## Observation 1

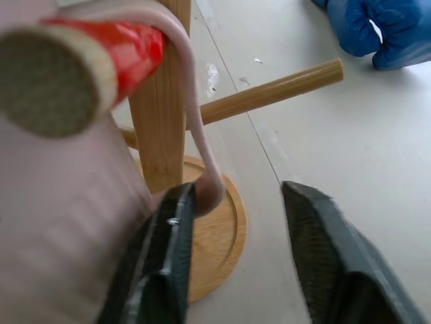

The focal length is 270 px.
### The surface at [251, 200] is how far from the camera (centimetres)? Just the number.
20.7

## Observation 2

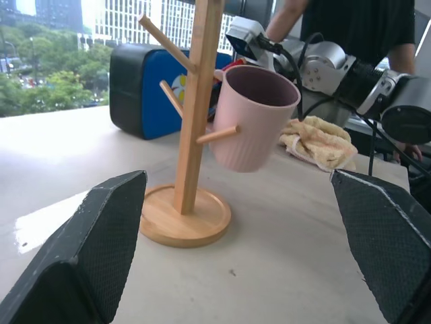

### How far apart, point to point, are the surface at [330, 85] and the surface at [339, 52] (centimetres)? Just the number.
3.9

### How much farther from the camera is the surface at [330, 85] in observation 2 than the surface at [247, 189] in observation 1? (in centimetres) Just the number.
12.2

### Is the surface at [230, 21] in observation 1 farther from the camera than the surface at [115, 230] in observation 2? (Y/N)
Y

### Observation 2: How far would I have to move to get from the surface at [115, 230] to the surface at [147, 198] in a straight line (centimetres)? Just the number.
26.5

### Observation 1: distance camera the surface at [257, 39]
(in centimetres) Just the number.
32.4

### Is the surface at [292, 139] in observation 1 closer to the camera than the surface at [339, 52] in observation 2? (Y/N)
Y

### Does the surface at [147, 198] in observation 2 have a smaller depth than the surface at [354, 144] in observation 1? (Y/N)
N

